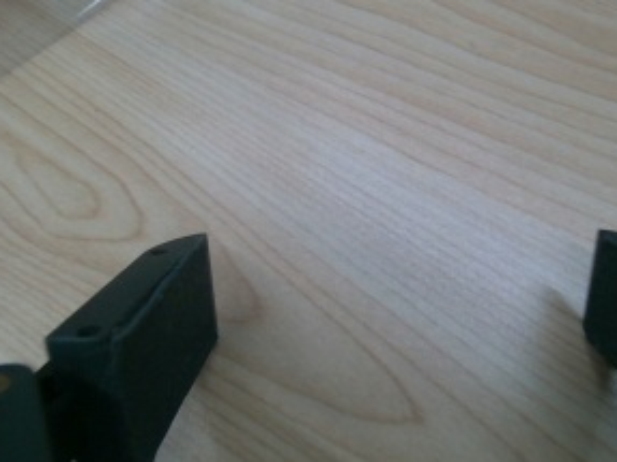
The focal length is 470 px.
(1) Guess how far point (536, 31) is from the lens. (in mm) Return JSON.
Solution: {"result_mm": 139}
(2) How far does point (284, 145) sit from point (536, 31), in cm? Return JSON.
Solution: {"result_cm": 8.8}
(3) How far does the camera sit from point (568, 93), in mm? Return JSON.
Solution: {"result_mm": 126}
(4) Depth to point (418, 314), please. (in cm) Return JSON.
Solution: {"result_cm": 10.1}
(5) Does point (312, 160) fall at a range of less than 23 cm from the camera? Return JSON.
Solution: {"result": true}
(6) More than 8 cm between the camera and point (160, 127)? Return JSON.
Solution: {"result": true}
